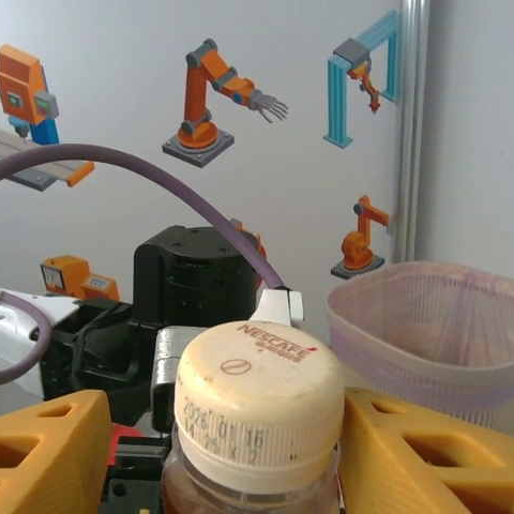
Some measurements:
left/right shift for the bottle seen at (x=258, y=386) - Right: 0.6 cm
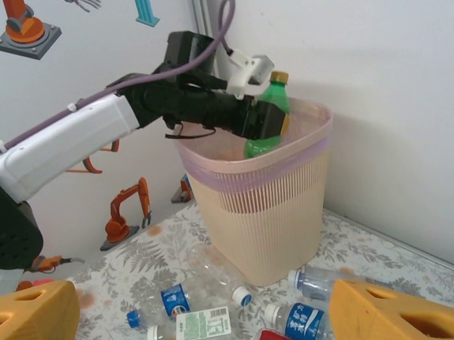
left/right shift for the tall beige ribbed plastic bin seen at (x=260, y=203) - Right: 9.1 cm
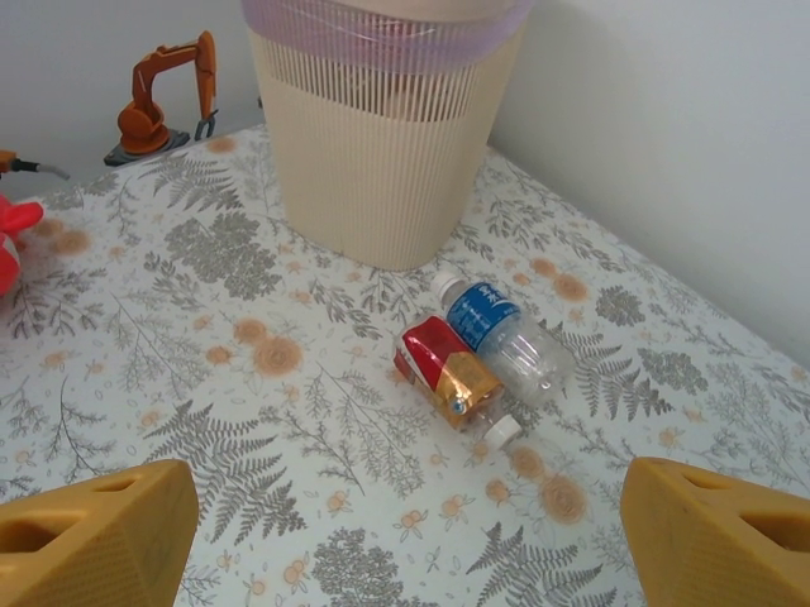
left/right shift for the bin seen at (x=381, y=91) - Left: 2.1 cm
